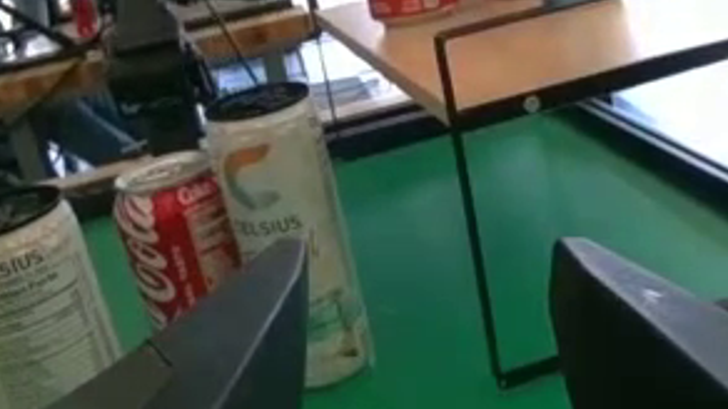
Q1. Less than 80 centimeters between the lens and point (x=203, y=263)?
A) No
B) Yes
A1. B) Yes

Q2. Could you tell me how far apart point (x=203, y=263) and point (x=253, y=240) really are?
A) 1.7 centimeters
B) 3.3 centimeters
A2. B) 3.3 centimeters

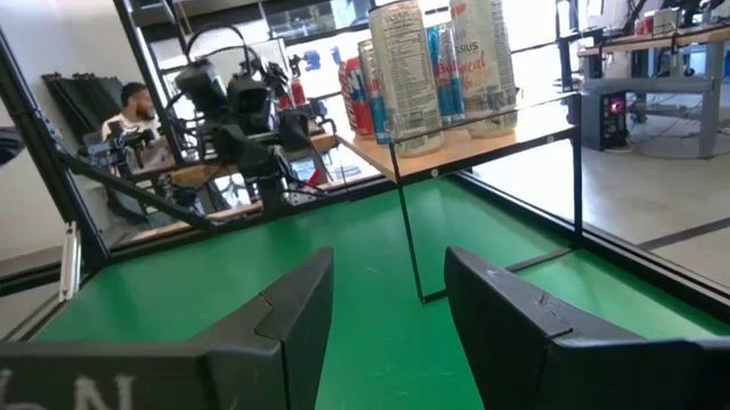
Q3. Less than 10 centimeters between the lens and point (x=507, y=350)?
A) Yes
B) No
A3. A) Yes

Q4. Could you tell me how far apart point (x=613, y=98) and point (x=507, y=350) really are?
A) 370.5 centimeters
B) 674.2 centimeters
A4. A) 370.5 centimeters

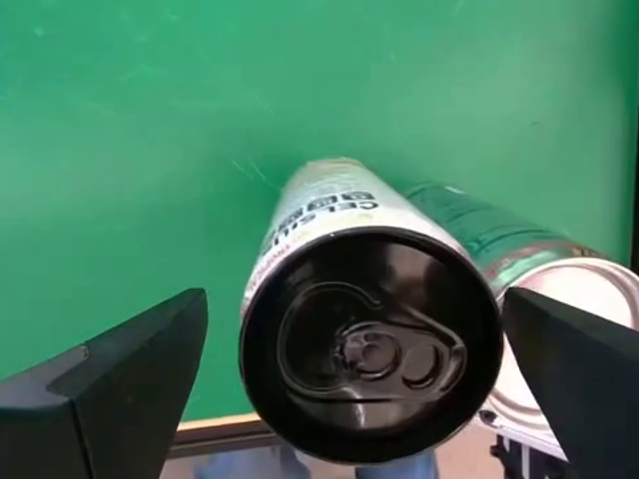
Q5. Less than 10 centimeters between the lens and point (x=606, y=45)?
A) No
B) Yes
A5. A) No

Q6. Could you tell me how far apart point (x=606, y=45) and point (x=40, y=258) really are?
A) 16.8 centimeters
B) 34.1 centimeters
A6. B) 34.1 centimeters

